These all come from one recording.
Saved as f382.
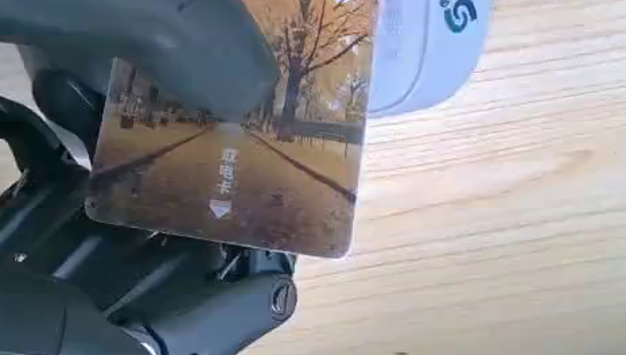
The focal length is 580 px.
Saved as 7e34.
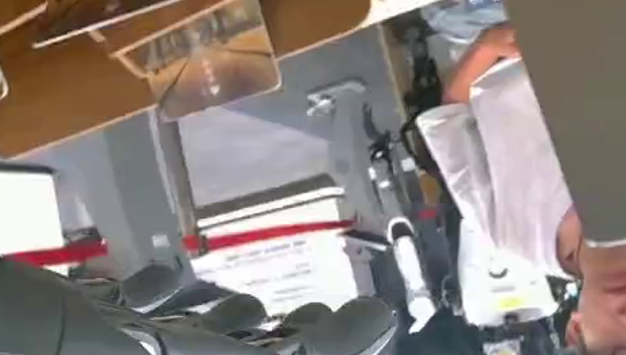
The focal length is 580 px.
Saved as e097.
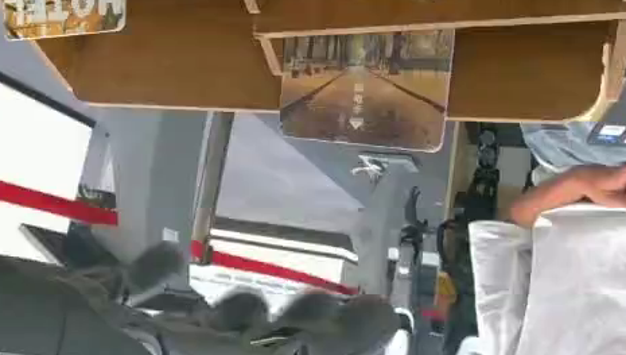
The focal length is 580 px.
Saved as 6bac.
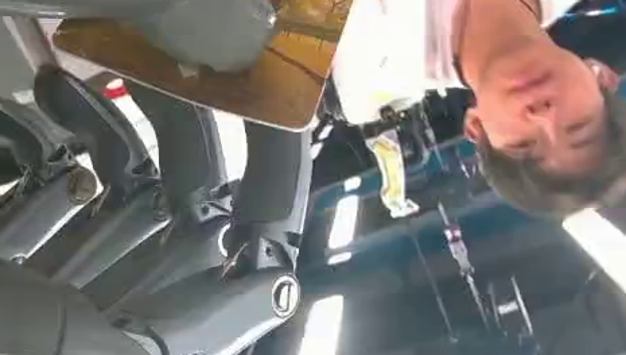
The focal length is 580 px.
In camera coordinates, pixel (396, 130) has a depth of 216.1 cm.
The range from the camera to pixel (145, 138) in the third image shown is 135.4 cm.
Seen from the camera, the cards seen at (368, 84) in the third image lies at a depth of 18.8 cm.
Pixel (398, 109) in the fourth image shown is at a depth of 213.6 cm.
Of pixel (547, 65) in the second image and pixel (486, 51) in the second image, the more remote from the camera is pixel (486, 51) in the second image.
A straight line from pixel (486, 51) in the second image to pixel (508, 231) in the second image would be 31.6 cm long.
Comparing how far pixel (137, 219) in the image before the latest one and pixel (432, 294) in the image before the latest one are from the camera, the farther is pixel (432, 294) in the image before the latest one.
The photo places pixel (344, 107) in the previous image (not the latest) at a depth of 19.1 cm.
